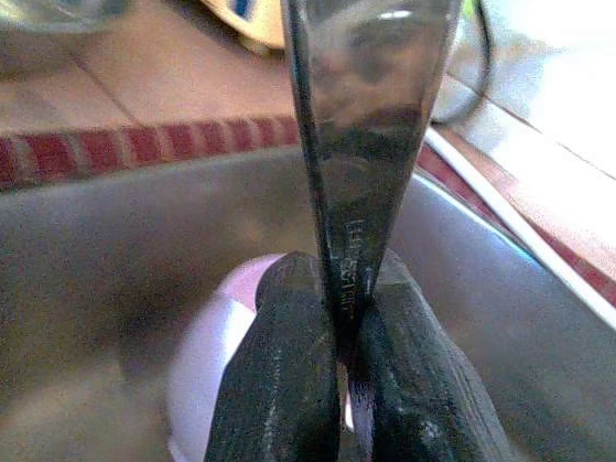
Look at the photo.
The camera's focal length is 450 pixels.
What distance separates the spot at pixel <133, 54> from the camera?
It's about 244 millimetres away.
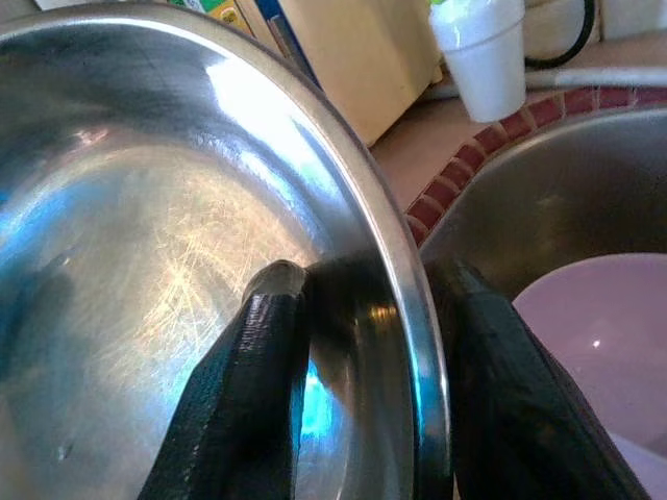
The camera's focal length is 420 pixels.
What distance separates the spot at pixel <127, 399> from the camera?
It's about 114 millimetres away.
